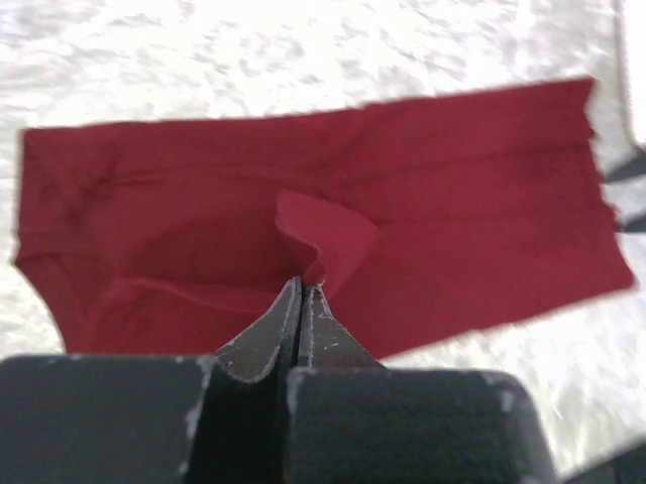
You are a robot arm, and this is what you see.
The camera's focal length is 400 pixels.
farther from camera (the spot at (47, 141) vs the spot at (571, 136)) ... the spot at (571, 136)
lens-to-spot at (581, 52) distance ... 509 millimetres
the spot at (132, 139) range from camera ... 324 millimetres
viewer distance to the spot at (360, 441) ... 30 millimetres
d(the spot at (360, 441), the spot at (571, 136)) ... 575 millimetres
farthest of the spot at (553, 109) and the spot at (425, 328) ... the spot at (553, 109)
